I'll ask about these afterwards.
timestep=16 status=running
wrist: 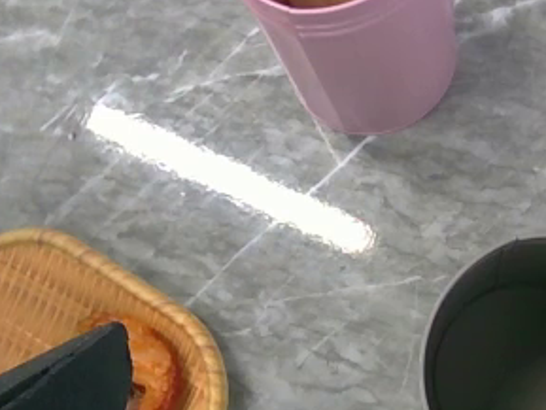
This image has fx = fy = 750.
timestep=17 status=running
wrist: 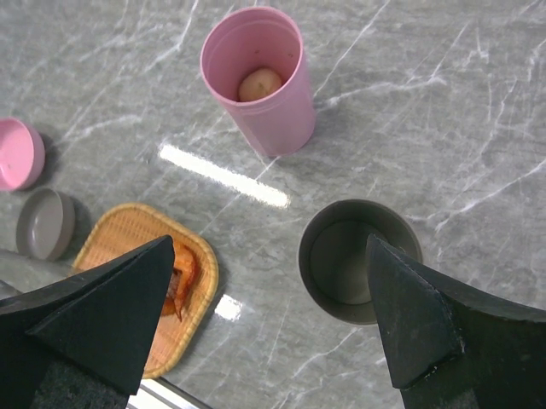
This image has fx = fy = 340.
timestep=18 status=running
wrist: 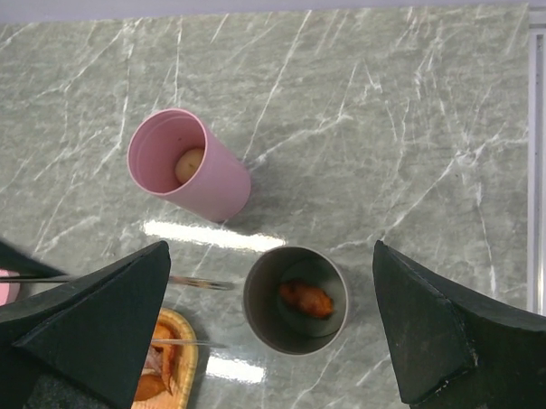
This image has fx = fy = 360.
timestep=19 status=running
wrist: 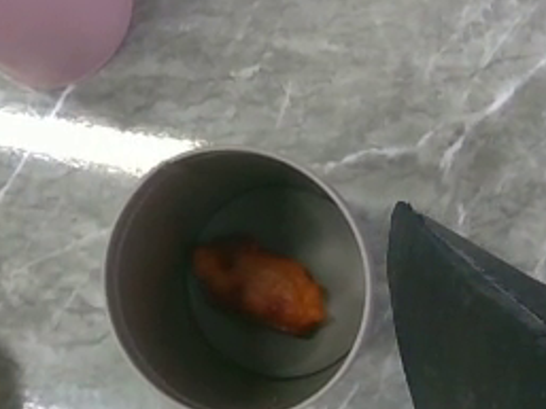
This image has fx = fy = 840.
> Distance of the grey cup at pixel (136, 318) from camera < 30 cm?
No.
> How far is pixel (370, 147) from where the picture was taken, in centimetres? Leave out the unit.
47.5
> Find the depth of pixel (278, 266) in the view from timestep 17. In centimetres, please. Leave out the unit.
43.8
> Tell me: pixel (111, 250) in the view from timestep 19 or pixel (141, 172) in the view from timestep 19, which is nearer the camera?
pixel (111, 250) in the view from timestep 19
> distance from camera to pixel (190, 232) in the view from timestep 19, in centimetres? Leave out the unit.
44.6
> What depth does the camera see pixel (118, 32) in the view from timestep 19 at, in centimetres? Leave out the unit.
48.8
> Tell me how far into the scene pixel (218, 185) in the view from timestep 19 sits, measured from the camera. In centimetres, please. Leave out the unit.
41.0
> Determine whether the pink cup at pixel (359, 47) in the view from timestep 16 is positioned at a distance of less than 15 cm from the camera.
No.
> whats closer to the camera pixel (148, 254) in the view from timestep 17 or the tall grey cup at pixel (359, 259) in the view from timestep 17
pixel (148, 254) in the view from timestep 17
